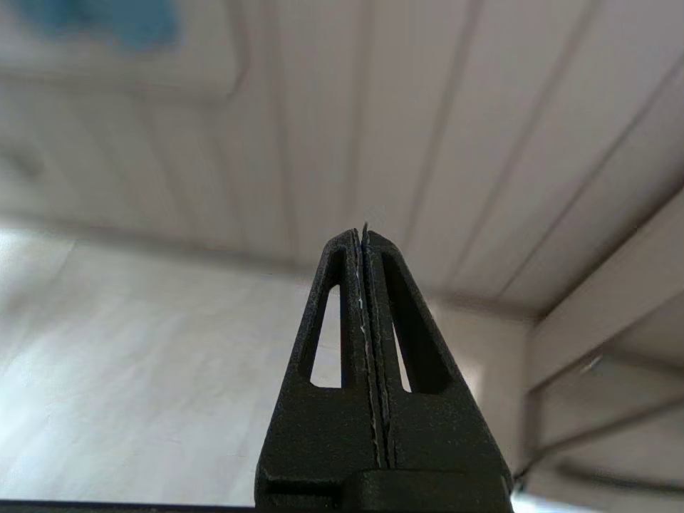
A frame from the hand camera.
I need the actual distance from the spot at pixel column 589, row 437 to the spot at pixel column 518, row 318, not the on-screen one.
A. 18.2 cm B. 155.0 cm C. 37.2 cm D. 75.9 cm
C. 37.2 cm
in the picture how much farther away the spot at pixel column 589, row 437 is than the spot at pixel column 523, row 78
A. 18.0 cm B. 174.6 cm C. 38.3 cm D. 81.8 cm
A. 18.0 cm
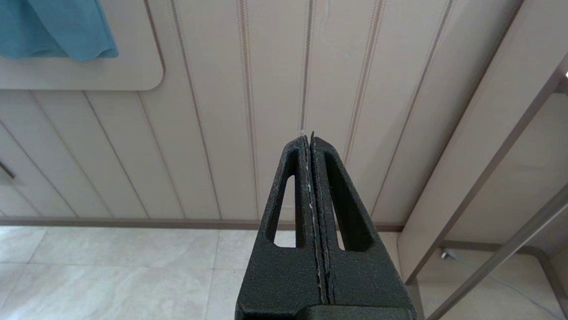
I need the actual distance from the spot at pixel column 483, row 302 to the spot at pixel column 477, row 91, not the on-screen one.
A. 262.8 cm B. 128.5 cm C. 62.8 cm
C. 62.8 cm
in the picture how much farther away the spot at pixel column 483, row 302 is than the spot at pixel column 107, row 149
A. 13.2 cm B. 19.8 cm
A. 13.2 cm
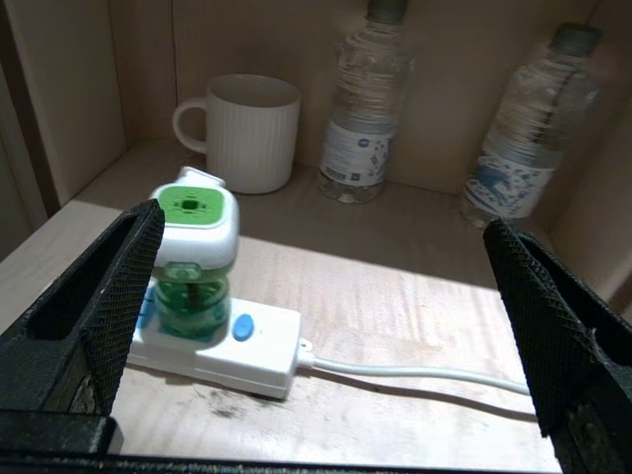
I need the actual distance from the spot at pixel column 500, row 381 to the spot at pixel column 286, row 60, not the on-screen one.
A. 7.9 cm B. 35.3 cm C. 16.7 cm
B. 35.3 cm
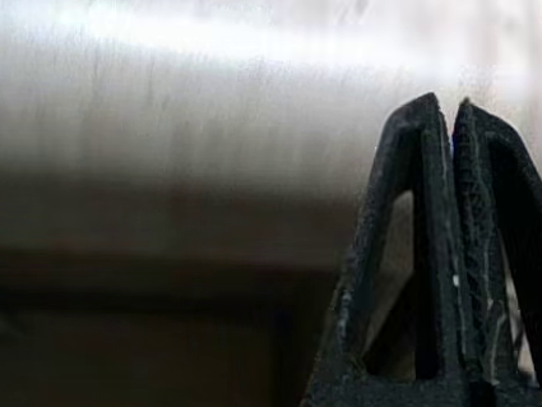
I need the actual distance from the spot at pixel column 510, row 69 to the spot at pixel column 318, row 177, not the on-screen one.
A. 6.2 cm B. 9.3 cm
A. 6.2 cm
